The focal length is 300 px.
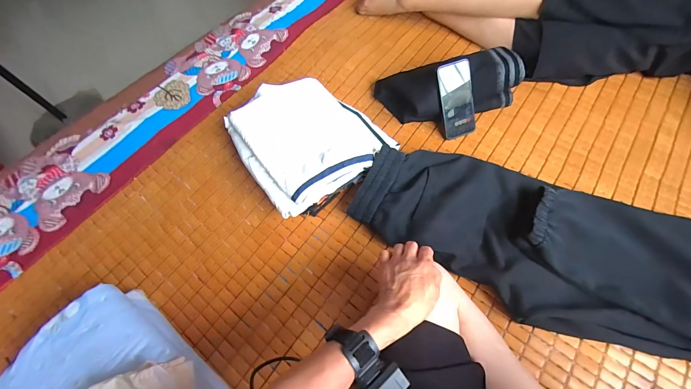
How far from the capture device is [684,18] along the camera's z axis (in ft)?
2.189

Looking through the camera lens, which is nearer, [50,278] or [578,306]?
[578,306]

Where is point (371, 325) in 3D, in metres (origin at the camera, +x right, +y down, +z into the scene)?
(0.031, 0.153, 0.358)

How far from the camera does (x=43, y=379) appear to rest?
0.419 meters

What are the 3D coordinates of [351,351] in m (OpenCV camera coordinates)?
(0.007, 0.170, 0.331)

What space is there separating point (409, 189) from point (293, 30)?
640 mm

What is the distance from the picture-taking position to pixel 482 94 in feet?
2.263

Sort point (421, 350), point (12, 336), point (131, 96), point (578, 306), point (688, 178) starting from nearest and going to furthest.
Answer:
1. point (421, 350)
2. point (578, 306)
3. point (12, 336)
4. point (688, 178)
5. point (131, 96)

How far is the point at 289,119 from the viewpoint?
66.0 cm

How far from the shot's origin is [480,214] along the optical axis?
1.964 feet

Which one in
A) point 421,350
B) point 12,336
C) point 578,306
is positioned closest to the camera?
point 421,350

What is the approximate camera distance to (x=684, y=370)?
48.2 centimetres

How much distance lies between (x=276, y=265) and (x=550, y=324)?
0.493 metres

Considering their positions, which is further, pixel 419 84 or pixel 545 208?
pixel 419 84

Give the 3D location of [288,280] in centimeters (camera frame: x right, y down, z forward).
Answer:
(-10.9, 16.4, 58.3)

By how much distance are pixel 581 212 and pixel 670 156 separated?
32.0cm

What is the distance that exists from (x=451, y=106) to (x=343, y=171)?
11.90 inches

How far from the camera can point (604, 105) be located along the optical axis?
755 millimetres

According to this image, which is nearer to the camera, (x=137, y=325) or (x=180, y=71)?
(x=137, y=325)

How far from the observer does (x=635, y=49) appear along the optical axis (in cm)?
73.3

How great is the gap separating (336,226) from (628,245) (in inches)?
21.29

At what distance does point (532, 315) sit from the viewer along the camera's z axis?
0.507 metres

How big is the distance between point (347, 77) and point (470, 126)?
35.3 cm
